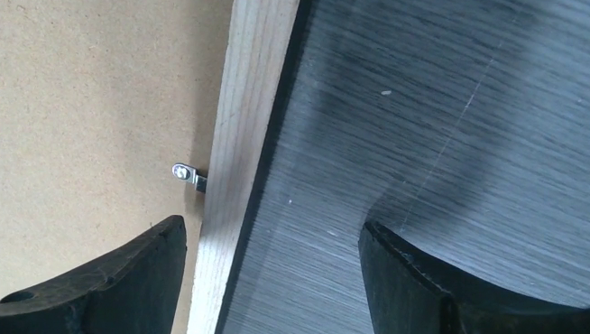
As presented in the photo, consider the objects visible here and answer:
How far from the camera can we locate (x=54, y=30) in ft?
0.390

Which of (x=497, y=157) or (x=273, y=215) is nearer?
(x=497, y=157)

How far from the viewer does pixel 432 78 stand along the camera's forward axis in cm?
11.0

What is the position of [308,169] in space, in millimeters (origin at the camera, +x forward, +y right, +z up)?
(139, 5, -1)

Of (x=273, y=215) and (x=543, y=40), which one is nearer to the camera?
(x=543, y=40)

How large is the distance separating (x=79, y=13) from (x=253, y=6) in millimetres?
59

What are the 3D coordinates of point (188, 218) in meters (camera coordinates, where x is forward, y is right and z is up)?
(0.159, -0.044, -0.021)

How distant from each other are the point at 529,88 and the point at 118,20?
115 millimetres

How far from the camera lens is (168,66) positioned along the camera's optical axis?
4.66 inches

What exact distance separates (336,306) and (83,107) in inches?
5.46

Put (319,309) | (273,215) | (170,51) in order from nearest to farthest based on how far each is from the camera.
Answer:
(170,51)
(273,215)
(319,309)

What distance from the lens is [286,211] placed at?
6.11 inches

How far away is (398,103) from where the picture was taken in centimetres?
11.6

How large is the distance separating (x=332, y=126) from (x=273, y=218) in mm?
51

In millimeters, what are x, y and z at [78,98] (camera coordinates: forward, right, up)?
(134, -76, 24)

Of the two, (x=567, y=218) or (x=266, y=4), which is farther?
(x=567, y=218)

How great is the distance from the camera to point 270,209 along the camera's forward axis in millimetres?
157

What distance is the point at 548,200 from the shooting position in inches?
4.86

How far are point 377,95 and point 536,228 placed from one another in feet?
0.233

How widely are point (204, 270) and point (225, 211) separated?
39 mm

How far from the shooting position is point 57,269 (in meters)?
0.216

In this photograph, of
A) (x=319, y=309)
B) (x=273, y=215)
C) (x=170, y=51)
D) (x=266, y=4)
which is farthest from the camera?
(x=319, y=309)

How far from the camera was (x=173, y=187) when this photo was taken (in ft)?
0.493
